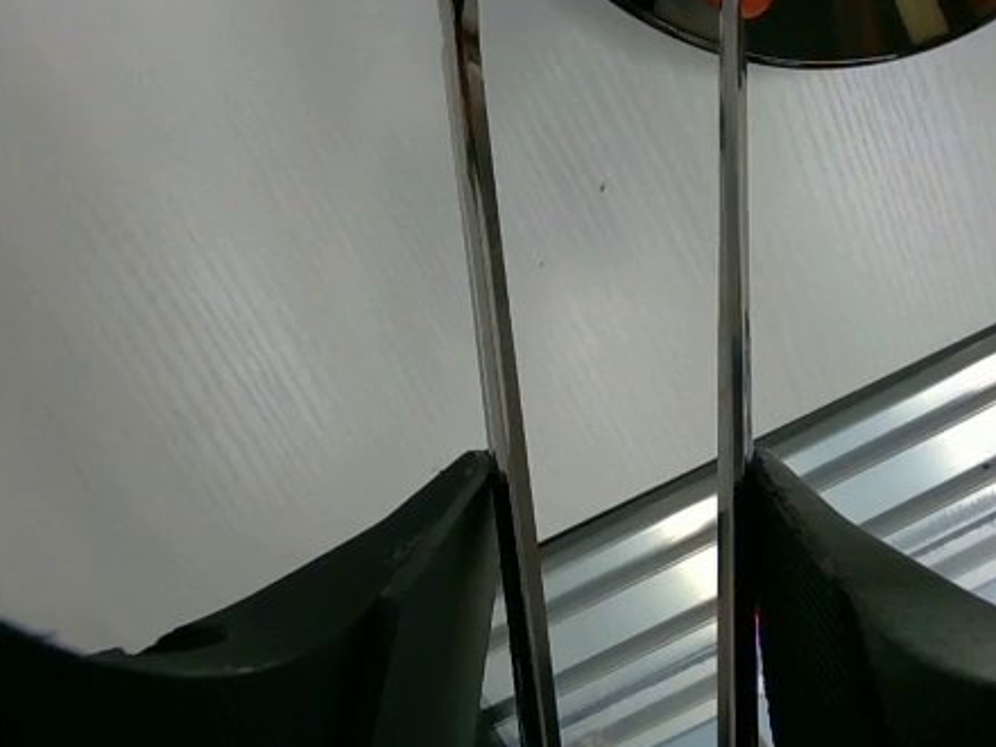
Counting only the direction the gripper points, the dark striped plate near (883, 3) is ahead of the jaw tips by 17 cm.
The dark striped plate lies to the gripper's right.
